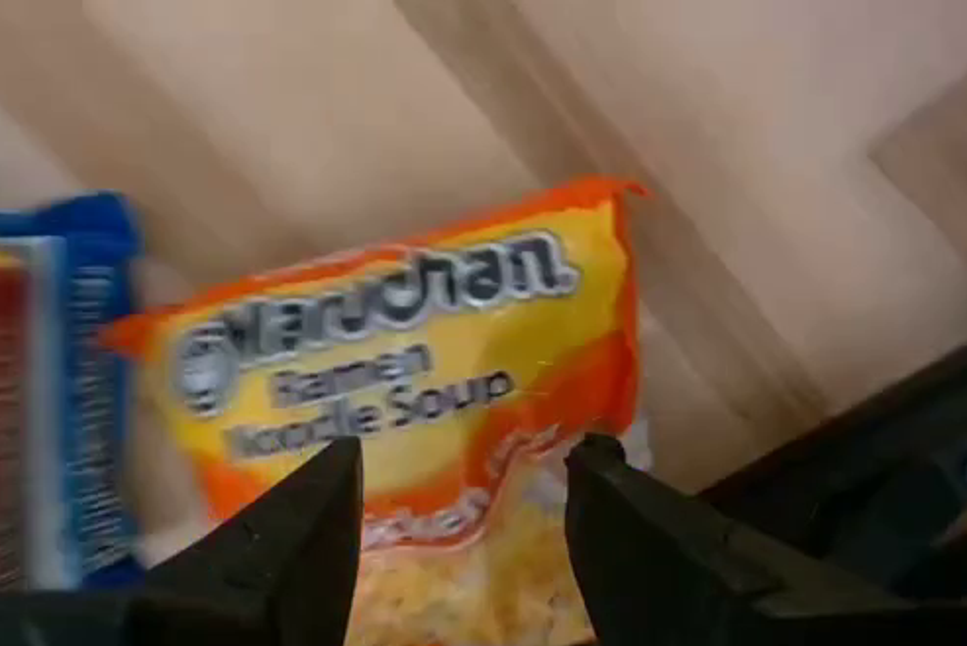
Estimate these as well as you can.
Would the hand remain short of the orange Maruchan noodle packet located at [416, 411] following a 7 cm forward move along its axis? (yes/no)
No
